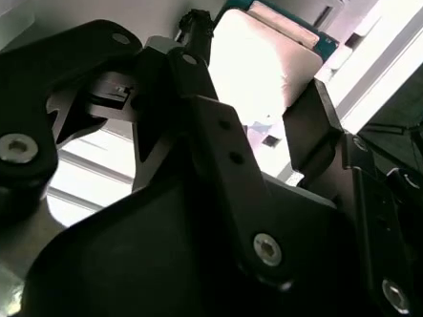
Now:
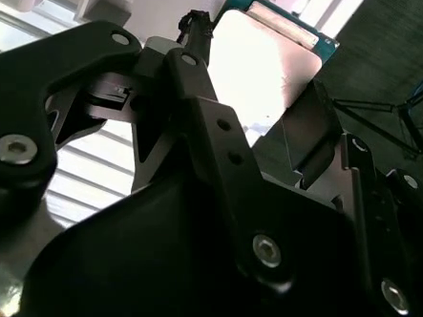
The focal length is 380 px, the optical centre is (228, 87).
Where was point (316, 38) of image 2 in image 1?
moved
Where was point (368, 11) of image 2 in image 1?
hidden
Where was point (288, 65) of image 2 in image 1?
moved
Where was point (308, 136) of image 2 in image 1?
on the gripper
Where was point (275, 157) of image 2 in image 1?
hidden
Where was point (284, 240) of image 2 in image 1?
on the gripper
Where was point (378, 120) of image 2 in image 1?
[387, 141]
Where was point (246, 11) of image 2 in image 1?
moved
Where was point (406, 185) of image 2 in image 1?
on the gripper
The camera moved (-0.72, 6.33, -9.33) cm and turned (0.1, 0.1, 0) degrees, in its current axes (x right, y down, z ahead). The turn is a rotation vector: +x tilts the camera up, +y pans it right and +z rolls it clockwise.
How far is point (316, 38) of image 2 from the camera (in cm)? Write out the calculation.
Same point in image 1: it moved, so can't triangulate
Estimated depth ~ 14.2 cm
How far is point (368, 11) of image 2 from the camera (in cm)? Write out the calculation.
Same point in image 1: hidden, so can't triangulate
Estimated depth ~ 117.0 cm
